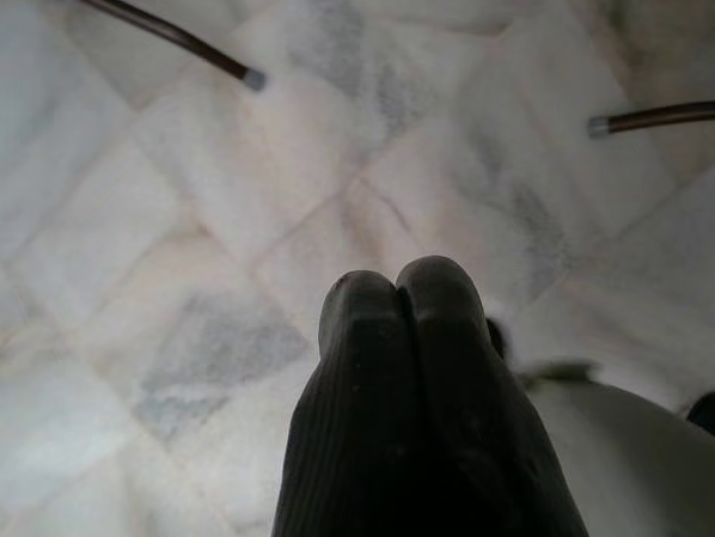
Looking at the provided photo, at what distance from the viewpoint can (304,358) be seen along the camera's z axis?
67.2cm

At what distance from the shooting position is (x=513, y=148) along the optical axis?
65.2 centimetres

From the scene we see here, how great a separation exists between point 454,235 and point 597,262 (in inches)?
7.47

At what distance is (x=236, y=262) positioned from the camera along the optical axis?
2.247 feet

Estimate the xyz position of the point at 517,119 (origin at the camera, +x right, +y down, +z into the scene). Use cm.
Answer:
(21.6, -20.2, 65.4)

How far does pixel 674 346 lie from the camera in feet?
2.047

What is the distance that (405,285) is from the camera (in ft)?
0.292

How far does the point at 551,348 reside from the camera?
0.638 m

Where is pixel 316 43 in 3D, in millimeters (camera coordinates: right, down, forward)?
(-58, -317, 685)

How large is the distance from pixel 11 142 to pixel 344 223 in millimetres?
533

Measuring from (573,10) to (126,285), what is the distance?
731 mm

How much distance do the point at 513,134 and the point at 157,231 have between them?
514 millimetres

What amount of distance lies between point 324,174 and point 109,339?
38.8cm

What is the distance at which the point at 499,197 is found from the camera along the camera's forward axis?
65.2 centimetres

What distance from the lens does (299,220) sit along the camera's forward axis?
0.678 metres

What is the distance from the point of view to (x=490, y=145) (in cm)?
65.5

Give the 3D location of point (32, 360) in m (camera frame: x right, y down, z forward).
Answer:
(-0.472, 0.134, 0.710)

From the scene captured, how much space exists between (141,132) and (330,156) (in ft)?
0.920
